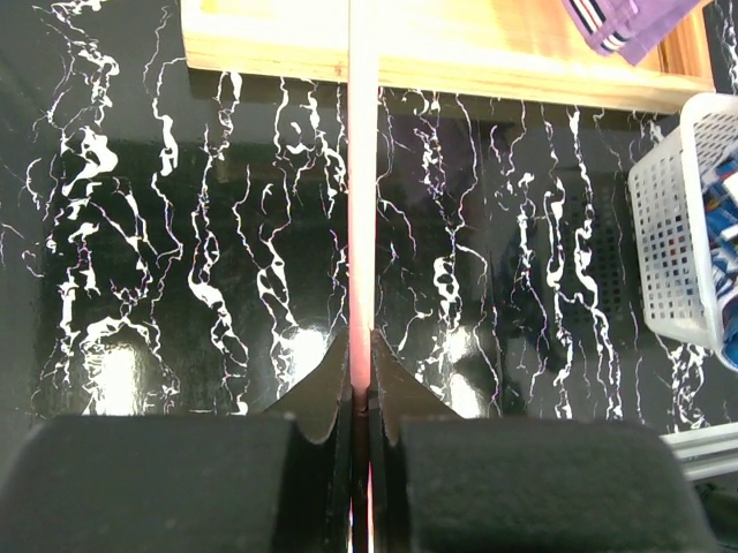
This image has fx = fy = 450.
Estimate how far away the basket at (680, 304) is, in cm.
44.2
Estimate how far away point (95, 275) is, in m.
0.34
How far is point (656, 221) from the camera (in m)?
0.47
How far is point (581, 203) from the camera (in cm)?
49.8
